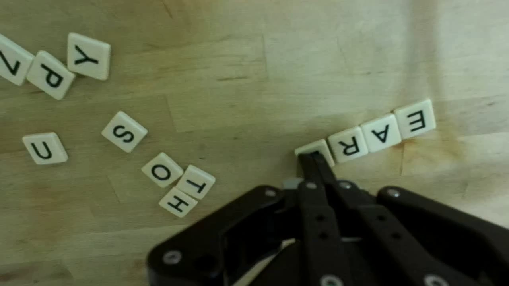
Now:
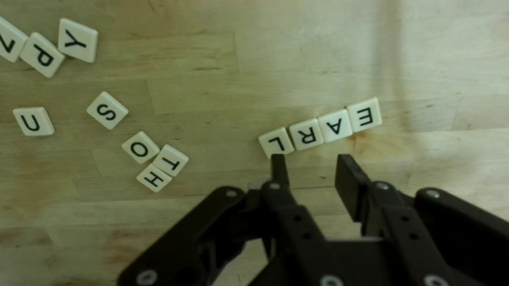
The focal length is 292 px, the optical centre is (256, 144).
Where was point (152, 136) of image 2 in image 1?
[175, 157]
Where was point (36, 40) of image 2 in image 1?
[43, 59]
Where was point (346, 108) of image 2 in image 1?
[393, 112]
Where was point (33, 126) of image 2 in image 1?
[45, 154]
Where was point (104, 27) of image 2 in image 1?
[117, 39]
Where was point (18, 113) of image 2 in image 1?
[28, 140]
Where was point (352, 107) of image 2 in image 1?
[401, 111]
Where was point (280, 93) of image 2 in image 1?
[317, 100]
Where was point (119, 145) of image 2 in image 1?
[139, 168]
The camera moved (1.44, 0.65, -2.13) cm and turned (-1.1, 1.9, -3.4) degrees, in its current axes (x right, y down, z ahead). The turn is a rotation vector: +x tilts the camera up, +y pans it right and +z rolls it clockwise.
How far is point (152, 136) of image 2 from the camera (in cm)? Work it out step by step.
Same point in image 1: (175, 157)
Lens distortion: small
With the camera's turn undone = (175, 157) rotated by (1.1, -1.9, 3.4) degrees = (164, 146)
Disparity in x = 164 − 152 = 12 px
Pixels from centre = 164 − 256 = -92 px
Depth = (focal length × move right − pixels from centre × move ahead) ÷ disparity = (292 × 1.44 − (-92) × (-2.13)) ÷ 12 = (420.48 − 195.96) ÷ 12 = 224.52 ÷ 12 = 18.7 cm
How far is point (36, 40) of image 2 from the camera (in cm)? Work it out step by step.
Same point in image 1: (43, 59)
Lens distortion: small
With the camera's turn undone = (43, 59) rotated by (1.1, -1.9, 3.4) degrees = (32, 37)
Disparity in x = 32 − 36 = -4 px, too small to triangulate
Depth ≈ 16.2 cm
